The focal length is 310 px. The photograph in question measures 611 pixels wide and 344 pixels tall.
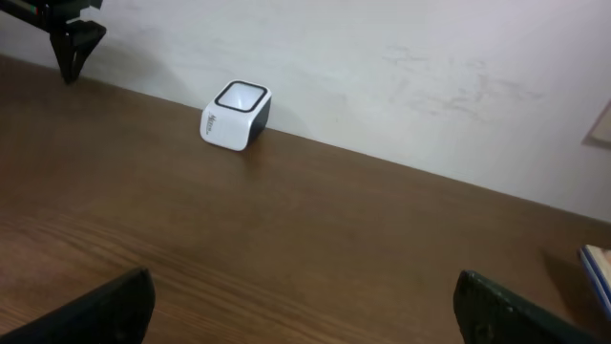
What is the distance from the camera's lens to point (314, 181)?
50.1 centimetres

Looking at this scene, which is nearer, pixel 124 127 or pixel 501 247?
pixel 501 247

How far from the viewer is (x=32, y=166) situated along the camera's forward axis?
1.309 feet

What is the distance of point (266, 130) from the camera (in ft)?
2.13

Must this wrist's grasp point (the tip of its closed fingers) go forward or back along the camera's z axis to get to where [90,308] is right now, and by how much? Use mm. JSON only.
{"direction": "back", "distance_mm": 26}

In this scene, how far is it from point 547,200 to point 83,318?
73.4 cm

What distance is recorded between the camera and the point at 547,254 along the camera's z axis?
0.44 metres

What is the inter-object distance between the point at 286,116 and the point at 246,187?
0.24 m

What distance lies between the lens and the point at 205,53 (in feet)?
2.06

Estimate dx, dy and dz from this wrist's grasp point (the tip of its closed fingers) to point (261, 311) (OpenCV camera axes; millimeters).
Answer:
(-38, 93, 185)

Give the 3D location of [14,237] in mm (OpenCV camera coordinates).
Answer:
(-282, 65, 300)

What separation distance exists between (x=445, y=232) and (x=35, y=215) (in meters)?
0.51

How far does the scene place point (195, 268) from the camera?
309 mm

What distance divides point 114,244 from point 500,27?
2.031ft

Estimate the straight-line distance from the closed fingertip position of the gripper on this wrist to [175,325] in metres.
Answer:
0.21

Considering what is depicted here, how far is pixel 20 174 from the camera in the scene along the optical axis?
0.38m

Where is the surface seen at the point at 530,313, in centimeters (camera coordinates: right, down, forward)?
(4.9, 3.0, 6.5)

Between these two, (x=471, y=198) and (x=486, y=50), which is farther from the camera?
(x=471, y=198)

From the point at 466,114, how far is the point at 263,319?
49.5 cm

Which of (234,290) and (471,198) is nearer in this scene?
(234,290)

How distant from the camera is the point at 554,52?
1.596ft

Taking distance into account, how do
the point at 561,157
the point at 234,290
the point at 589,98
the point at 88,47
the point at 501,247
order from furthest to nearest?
1. the point at 561,157
2. the point at 589,98
3. the point at 501,247
4. the point at 88,47
5. the point at 234,290

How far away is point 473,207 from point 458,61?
0.25 m

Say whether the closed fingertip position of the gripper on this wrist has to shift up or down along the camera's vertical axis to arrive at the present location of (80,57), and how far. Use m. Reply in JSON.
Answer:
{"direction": "up", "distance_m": 0.167}

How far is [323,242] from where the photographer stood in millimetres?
377

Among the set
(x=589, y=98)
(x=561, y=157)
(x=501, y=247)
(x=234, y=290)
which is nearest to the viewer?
(x=234, y=290)

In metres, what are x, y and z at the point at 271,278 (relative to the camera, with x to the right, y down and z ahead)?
(-0.032, 0.109, 0.314)
